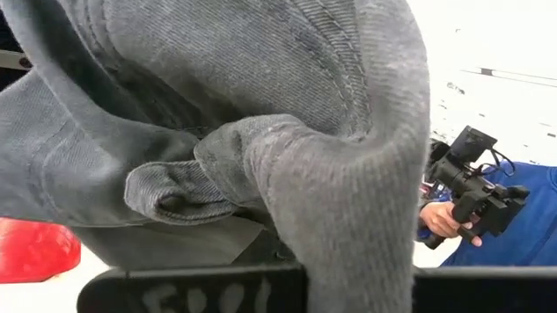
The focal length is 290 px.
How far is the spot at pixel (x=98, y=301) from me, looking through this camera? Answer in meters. 0.036 m.
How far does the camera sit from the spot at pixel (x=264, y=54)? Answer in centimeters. 7.9 cm.
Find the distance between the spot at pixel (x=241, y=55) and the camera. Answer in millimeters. 80 mm.
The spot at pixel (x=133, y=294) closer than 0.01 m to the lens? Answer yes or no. No.
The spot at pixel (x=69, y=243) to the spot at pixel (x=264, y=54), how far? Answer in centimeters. 41.1 cm.
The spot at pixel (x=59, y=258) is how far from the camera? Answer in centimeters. 34.8 cm.
